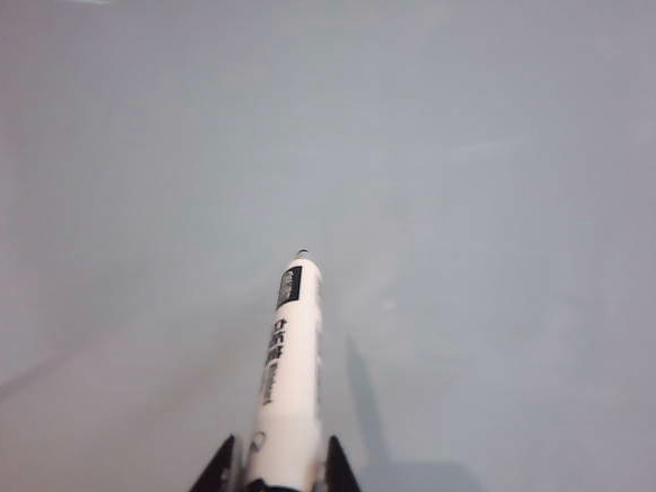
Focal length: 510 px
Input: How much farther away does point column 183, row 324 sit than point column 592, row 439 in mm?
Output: 118
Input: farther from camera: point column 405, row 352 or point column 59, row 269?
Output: point column 59, row 269
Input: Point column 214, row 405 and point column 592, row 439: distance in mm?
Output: 291
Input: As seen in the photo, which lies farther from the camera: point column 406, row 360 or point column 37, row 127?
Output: point column 37, row 127
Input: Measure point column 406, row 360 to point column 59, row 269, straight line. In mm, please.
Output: 331
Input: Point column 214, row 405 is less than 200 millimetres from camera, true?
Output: no
